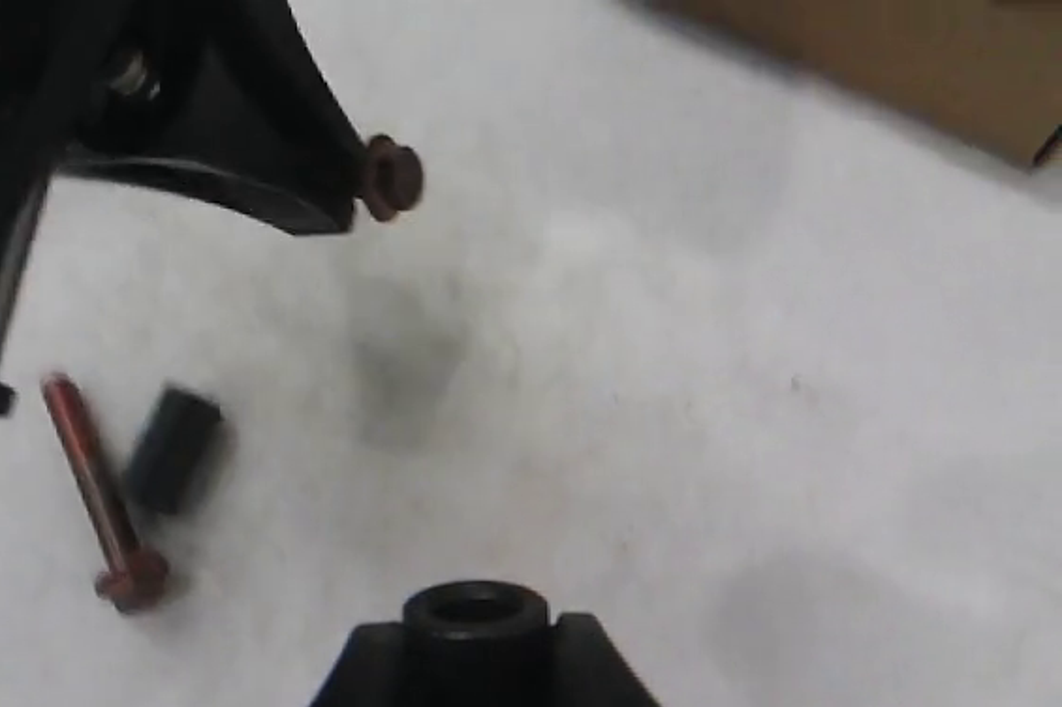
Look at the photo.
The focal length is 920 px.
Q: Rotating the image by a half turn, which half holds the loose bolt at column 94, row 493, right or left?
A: right
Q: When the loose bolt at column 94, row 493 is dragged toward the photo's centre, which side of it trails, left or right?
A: left
